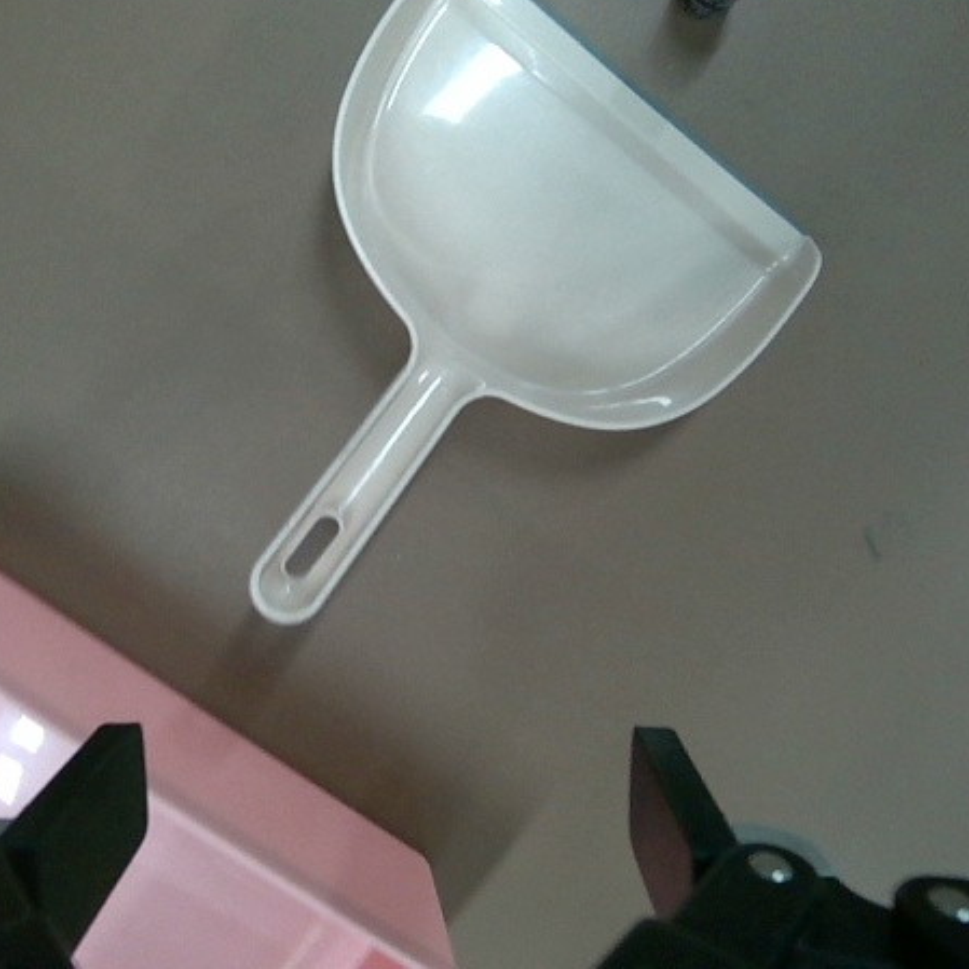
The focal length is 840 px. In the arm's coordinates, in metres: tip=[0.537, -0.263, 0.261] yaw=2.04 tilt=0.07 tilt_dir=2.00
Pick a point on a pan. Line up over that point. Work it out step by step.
Pan: at (575, 266)
Spot straight below the gripper: (386, 537)
Gap right in the image: about 0.096 m
Gap up in the image: about 0.133 m
Image right, in the arm's axes = (cos(yaw), sin(yaw)) = (cos(2.04), sin(2.04)) = (-0.452, 0.892)
Image up, in the arm's axes = (-sin(yaw), cos(yaw)) = (-0.892, -0.452)
Move = gap right * image right + gap up * image up = 0.096 * (-0.452, 0.892) + 0.133 * (-0.892, -0.452) = (-0.162, 0.026) m
Target = tip + move = (0.537, -0.263) + (-0.162, 0.026) = (0.375, -0.237) m
Distance to move = sqrt((-0.162)^2 + 0.026^2) = 0.164 m
Lined up to begin with (within 0.02 m)? 0.164 >= 0.02, so no
